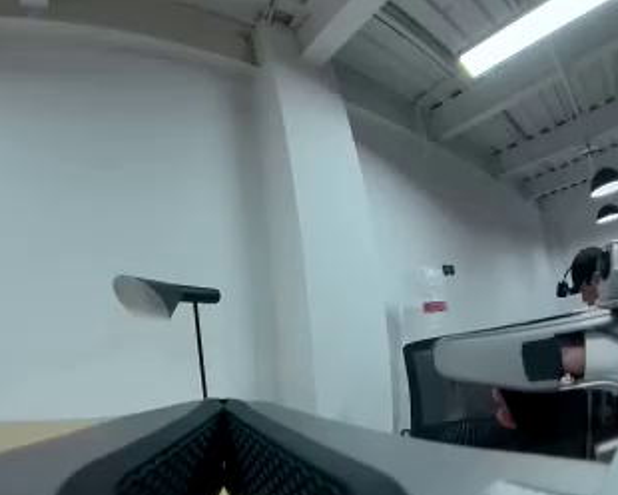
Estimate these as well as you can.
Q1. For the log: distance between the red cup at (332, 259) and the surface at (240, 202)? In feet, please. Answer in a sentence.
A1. I can't tell, because I don't see any red cup.

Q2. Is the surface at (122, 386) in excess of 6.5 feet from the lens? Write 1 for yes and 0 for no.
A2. 0

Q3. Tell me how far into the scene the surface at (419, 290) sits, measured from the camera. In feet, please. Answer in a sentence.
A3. It's about 6.8 feet away.

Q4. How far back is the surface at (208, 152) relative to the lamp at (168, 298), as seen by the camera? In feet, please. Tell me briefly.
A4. 2.7 feet farther.

